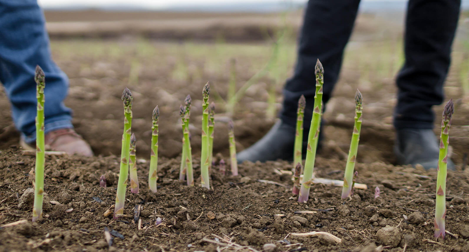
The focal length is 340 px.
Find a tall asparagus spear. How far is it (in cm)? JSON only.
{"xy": [39, 145], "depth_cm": 47.9}
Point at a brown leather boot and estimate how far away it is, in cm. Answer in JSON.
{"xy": [64, 142], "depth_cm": 80.9}
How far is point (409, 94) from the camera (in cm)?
87.8
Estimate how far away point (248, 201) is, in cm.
59.9
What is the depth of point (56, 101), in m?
0.832
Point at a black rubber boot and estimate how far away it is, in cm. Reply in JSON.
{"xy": [276, 145], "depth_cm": 86.0}
